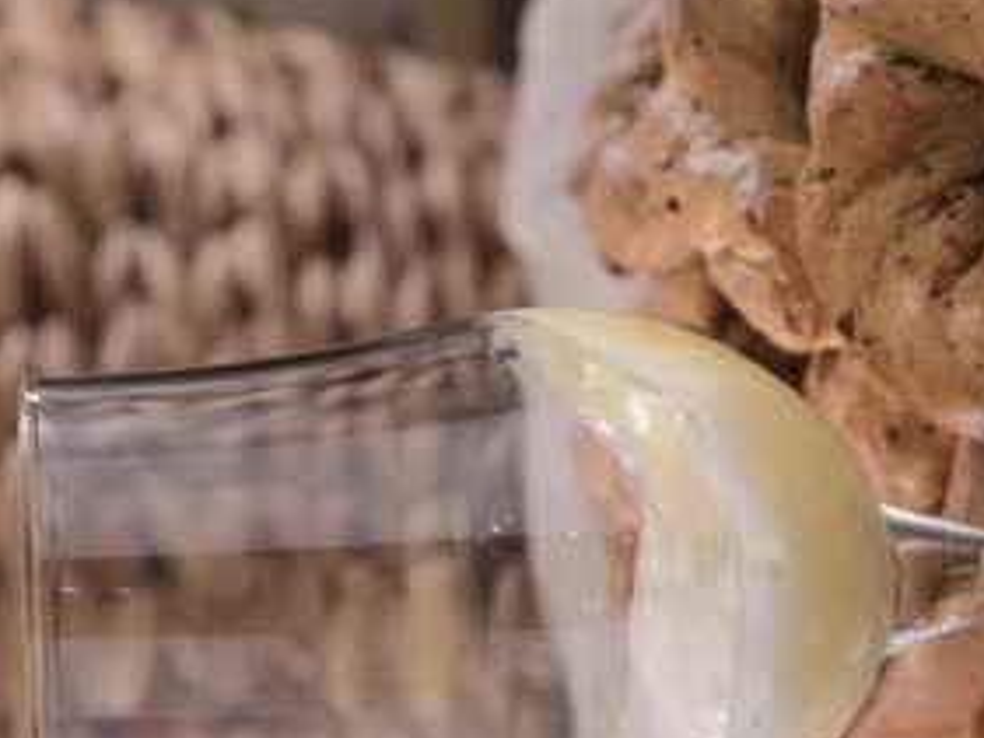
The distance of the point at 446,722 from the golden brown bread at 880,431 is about 3 inches.
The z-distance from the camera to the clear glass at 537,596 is 15 inches.
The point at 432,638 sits 15 inches from the camera.
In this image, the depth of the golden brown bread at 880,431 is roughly 16 inches.
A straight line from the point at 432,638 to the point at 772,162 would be 3 inches long.
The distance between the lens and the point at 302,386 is 15 inches.
